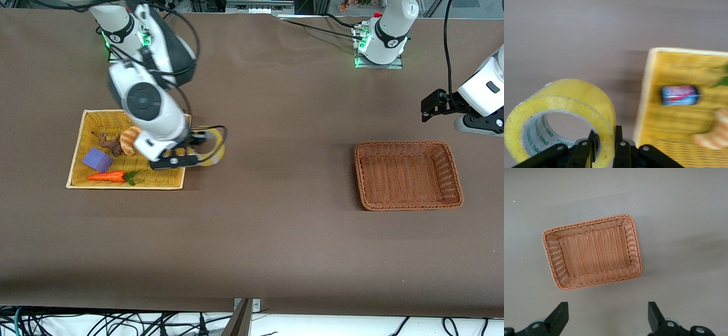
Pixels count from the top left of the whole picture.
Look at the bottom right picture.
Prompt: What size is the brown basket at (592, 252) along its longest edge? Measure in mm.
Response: About 346 millimeters.

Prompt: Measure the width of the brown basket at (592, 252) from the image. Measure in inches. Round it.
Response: Maybe 10 inches.

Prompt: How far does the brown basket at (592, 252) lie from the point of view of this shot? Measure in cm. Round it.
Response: That's 56 centimeters.

